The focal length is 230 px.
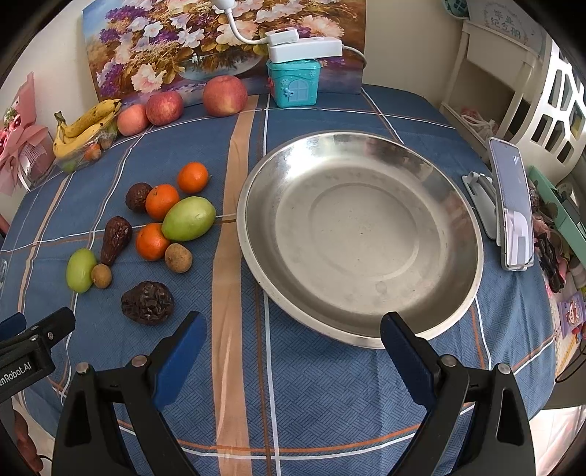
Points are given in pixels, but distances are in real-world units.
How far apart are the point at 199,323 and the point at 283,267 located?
0.094m

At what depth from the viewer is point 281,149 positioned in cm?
21.1

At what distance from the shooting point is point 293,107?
1.039ft

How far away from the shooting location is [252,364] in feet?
0.482

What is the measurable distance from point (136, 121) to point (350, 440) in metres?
0.537

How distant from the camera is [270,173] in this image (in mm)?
206

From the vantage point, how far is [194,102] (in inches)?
13.64

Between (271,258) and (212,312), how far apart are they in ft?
0.211

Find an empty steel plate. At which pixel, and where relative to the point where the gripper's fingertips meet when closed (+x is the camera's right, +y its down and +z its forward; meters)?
[366,234], offset (0.068, -0.052, 0.070)

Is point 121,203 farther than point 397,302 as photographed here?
Yes

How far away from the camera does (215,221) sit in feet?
0.681

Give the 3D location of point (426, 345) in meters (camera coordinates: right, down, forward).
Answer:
(0.053, 0.037, 0.072)

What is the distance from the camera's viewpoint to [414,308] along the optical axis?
0.162 meters

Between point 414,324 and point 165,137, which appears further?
point 165,137

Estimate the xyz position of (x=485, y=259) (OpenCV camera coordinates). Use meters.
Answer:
(0.215, 0.009, 0.181)

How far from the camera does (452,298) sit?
145 mm

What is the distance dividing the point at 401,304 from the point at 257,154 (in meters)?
0.221

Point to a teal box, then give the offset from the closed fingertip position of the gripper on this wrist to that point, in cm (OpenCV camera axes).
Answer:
(294,86), offset (0.3, -29.6, 15.5)

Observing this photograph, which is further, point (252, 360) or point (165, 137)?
point (165, 137)

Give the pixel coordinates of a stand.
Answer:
[486,207]
